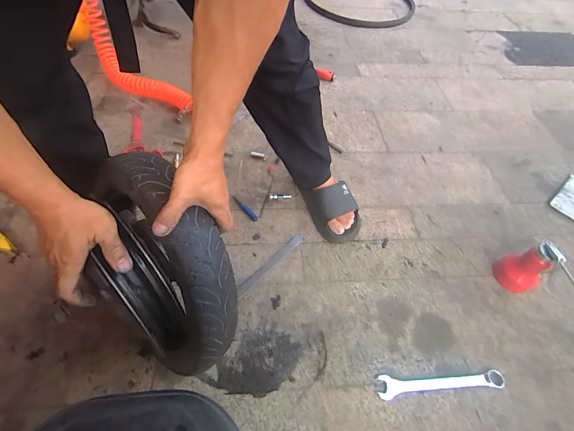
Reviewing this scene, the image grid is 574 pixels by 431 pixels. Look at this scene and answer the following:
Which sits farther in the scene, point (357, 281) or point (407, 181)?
point (407, 181)

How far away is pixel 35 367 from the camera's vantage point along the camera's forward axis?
58.1 cm

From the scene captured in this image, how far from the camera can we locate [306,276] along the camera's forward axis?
71.9 cm

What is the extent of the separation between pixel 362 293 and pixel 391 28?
118.9cm

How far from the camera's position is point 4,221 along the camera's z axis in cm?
71.9

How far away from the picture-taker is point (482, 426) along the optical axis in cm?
59.1

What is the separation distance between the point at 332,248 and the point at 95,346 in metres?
0.520

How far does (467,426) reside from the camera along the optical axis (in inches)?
23.12

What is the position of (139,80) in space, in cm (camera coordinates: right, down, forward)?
(-47.7, -43.5, 98.8)

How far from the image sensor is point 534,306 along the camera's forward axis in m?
0.733

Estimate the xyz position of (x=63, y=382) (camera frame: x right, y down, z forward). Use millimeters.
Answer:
(-396, 293, 571)

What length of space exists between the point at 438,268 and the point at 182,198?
63.3 cm

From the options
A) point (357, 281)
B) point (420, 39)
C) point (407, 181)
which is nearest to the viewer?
point (357, 281)

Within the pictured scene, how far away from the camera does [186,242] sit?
38.3cm

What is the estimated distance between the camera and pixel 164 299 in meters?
0.414

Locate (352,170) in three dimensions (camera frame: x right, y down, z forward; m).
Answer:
(0.188, -0.130, 0.898)

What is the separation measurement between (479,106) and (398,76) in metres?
0.289

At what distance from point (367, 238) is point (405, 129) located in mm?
435

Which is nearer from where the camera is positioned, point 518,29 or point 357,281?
point 357,281

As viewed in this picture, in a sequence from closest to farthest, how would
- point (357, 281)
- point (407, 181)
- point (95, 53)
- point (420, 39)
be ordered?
point (357, 281), point (407, 181), point (95, 53), point (420, 39)

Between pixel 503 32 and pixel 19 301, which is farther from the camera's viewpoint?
pixel 503 32

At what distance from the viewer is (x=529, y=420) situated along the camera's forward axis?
0.599 meters

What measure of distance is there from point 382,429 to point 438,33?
1.429m
